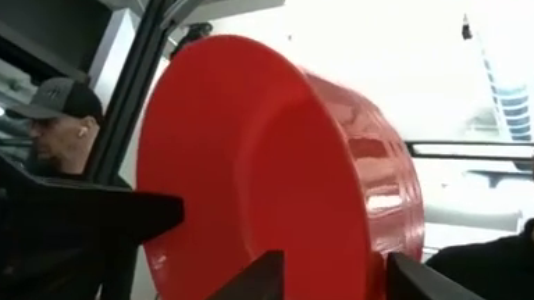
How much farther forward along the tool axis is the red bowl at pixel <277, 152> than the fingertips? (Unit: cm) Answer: The red bowl at pixel <277, 152> is 7.9 centimetres ahead.
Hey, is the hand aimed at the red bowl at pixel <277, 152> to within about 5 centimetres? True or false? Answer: true
